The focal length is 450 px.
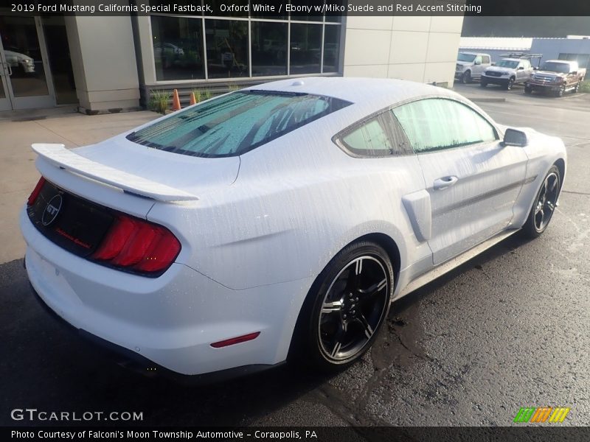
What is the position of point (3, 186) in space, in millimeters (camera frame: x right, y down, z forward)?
(-3613, -425, 5598)

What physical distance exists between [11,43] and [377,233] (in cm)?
1217

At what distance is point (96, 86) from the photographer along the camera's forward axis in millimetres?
11008

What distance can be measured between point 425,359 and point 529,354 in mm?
663

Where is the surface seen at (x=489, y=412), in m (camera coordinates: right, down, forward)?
(1.01, 0.99, 2.34)

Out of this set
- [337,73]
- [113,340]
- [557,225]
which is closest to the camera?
[113,340]

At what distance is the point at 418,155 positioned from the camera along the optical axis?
9.30 feet

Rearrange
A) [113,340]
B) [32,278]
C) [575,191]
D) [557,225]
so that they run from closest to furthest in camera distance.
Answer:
[113,340]
[32,278]
[557,225]
[575,191]

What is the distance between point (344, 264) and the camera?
232cm

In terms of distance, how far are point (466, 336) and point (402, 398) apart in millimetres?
808

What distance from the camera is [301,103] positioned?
277 centimetres

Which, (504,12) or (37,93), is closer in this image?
(37,93)

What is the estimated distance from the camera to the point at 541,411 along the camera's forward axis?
236 cm

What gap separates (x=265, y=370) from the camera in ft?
7.12

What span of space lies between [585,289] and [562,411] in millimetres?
1599

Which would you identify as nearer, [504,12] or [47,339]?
[47,339]

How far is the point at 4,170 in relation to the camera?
626 centimetres

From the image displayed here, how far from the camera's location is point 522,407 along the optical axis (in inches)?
93.5

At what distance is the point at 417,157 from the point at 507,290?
1.51 metres

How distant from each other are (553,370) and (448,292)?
976mm

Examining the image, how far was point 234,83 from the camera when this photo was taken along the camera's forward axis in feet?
45.6

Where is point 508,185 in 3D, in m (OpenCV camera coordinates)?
(1.70, -0.28, 3.59)
